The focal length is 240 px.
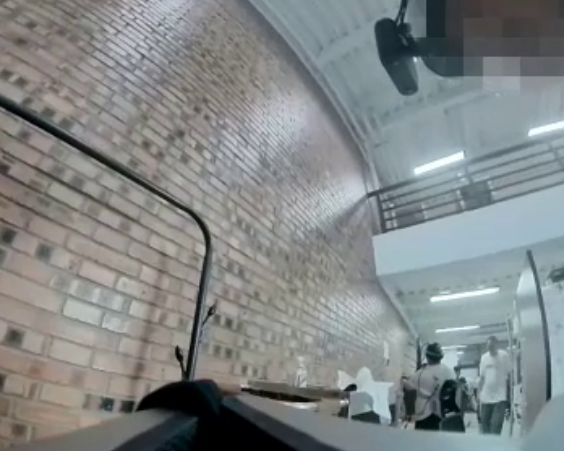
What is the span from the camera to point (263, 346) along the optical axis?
1146 millimetres

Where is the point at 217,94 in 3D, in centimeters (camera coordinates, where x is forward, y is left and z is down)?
(149.7, 37.5, -86.0)

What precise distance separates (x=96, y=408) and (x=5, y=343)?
0.32 metres

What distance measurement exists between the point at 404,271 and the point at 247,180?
9.924 feet

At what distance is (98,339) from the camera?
0.53 meters

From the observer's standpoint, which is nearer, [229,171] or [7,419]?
[7,419]

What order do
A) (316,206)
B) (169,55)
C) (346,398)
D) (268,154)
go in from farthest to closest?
(316,206) → (268,154) → (169,55) → (346,398)

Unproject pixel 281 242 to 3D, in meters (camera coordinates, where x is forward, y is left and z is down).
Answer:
(1.563, 0.003, 0.106)

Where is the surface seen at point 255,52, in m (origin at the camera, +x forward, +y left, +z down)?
(2.400, 0.194, -1.834)

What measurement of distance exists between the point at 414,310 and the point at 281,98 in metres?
4.76

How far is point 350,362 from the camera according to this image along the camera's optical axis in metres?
2.13

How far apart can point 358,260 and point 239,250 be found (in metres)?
2.21

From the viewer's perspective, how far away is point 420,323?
17.653 feet

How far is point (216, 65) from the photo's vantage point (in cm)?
162.5

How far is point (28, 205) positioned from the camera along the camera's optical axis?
46.6 cm

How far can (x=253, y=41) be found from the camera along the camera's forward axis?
8.261 ft

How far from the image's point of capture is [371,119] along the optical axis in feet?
17.18

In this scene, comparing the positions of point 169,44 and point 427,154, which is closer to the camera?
point 169,44

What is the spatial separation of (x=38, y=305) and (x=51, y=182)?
383 millimetres

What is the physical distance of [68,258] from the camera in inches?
20.89

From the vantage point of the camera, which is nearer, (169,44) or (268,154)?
(169,44)

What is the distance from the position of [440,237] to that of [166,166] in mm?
3748

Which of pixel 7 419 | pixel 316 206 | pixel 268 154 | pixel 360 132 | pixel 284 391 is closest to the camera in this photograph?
pixel 7 419
